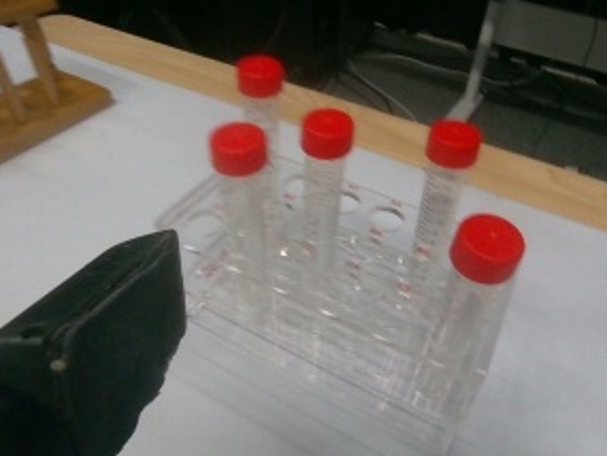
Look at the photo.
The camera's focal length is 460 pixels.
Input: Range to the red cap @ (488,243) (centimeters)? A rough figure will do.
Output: 14 centimeters
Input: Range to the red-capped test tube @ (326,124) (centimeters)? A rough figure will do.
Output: 18 centimeters
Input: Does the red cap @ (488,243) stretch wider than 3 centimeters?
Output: no
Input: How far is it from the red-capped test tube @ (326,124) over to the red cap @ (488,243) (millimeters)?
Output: 77 millimeters
